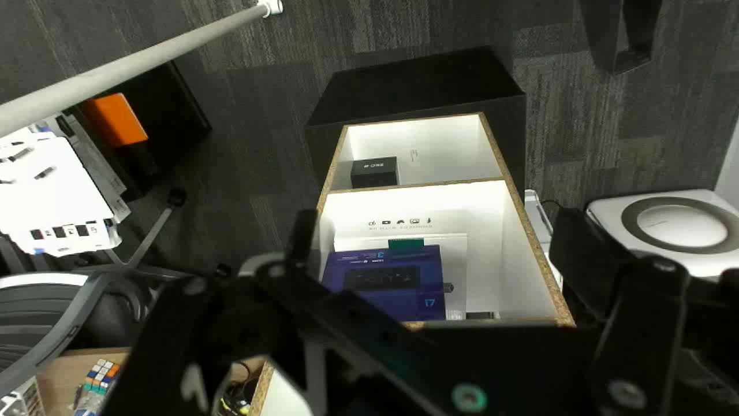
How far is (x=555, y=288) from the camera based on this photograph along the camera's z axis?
1.352ft

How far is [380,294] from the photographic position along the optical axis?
0.584 m
